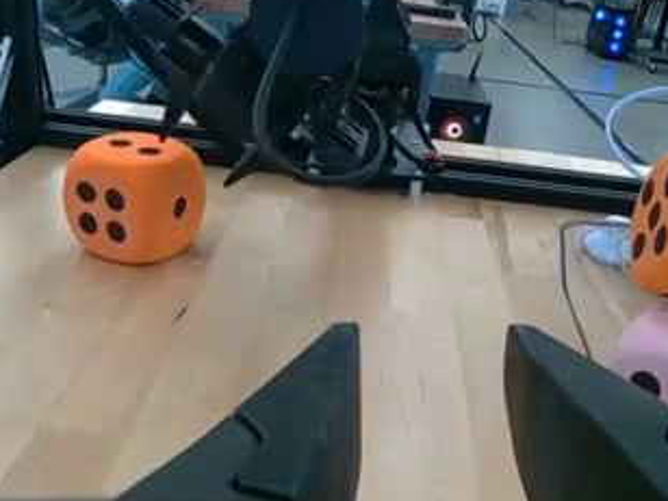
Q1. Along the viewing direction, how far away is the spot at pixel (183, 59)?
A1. 68.9 cm.

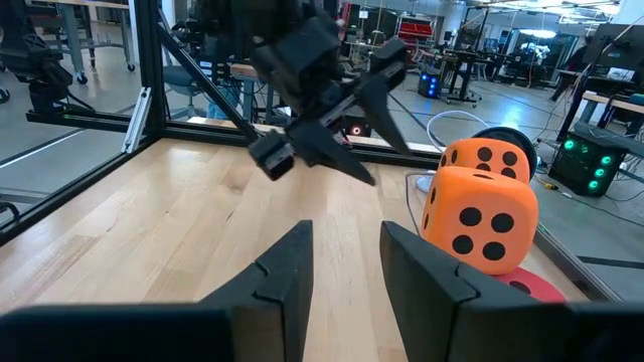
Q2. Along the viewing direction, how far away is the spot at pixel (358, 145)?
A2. 77.9 cm.

